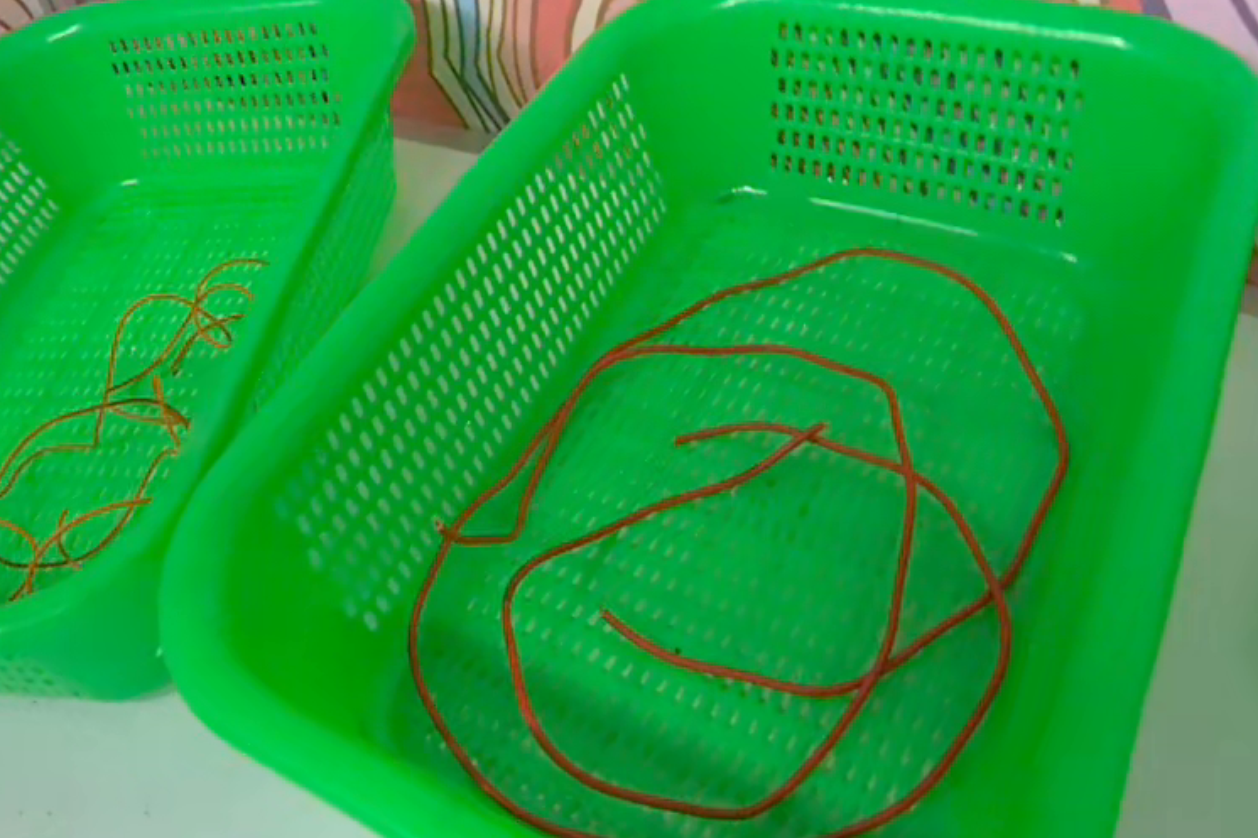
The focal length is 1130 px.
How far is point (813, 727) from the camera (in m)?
0.373
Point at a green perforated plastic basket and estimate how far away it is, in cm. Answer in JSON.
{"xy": [779, 120], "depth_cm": 54.2}
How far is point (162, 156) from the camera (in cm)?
66.5
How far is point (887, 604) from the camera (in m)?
0.396
